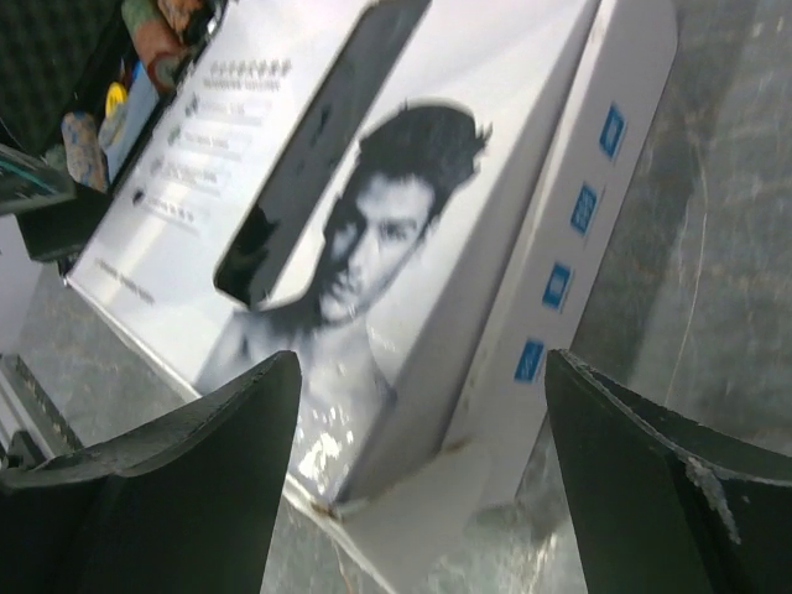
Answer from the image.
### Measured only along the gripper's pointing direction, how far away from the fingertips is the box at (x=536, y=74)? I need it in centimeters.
about 8.3 centimeters

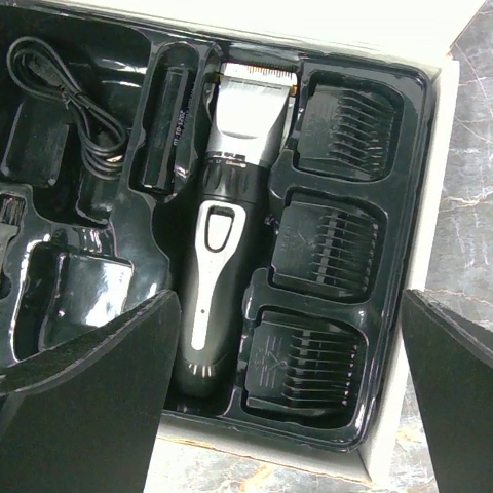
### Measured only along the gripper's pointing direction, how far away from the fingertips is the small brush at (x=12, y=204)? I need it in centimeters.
about 8.0 centimeters

